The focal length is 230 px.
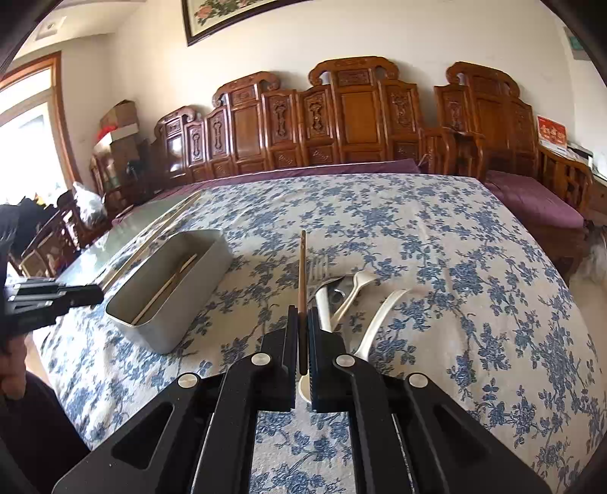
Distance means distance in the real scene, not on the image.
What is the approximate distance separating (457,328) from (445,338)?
20mm

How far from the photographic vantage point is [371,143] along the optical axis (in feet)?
3.74

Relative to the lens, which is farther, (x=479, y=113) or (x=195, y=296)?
(x=479, y=113)

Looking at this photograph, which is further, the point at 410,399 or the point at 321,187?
the point at 321,187

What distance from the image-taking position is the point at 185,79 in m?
1.26

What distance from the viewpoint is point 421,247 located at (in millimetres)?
320

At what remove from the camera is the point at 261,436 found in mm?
149

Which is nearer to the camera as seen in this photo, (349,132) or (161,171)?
(349,132)

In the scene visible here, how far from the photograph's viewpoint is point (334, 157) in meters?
1.24

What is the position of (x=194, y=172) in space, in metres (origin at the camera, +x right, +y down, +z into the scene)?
(-0.827, -0.645, 1.578)

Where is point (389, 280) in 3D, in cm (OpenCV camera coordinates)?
(10.9, 3.0, 27.8)

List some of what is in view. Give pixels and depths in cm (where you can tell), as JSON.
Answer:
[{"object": "cardboard box", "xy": [118, 114]}, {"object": "brown chopstick", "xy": [302, 266]}, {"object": "tray", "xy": [190, 296], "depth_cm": 26.8}]

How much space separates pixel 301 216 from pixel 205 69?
5.372 feet

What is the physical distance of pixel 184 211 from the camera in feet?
2.15

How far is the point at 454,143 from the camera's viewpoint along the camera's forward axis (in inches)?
22.13

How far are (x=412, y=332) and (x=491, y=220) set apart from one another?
329mm

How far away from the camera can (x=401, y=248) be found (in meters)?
0.33

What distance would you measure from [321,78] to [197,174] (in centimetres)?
111.8
